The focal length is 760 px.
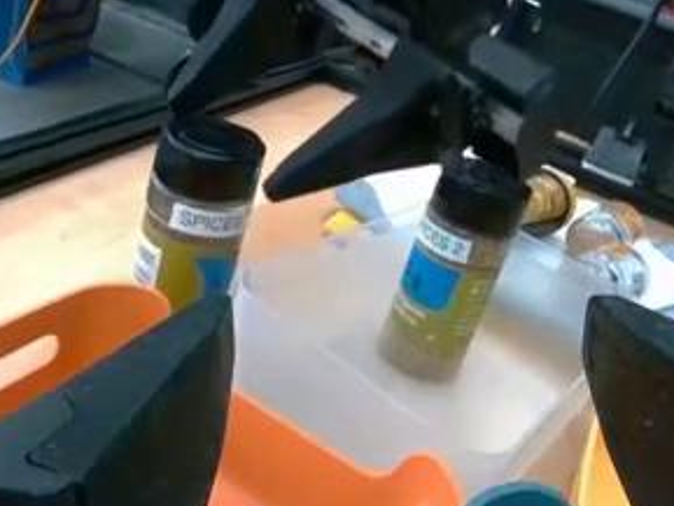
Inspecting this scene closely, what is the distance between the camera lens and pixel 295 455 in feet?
0.875

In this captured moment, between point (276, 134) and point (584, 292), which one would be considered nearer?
point (584, 292)

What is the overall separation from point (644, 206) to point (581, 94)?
45.6 cm

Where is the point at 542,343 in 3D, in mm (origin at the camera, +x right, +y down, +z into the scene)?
(118, 52, 443)

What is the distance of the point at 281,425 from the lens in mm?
267

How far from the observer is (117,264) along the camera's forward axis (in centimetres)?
40.0

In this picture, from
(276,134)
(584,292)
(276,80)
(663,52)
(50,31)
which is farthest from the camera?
(50,31)

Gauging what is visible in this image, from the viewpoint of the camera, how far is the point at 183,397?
8.3 cm

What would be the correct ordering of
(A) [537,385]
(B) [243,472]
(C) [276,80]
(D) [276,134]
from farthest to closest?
(C) [276,80], (D) [276,134], (A) [537,385], (B) [243,472]

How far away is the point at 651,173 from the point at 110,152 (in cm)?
50.9

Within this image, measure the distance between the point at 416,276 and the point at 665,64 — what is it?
0.807 meters

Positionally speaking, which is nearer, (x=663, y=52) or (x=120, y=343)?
(x=120, y=343)

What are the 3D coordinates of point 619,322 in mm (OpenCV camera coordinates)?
(36, 9, 98)

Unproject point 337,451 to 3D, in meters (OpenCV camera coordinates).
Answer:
(0.000, 0.066, 0.259)

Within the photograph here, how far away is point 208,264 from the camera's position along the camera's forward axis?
317 mm

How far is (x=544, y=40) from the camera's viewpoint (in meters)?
1.153

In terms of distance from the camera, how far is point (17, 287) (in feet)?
1.178

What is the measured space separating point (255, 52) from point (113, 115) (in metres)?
0.242

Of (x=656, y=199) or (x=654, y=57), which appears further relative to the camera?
(x=654, y=57)

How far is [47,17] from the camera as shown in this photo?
9.303 ft

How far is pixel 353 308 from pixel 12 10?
9.196 feet

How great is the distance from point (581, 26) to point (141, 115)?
30.82 inches

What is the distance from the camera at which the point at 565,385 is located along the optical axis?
1.381 ft
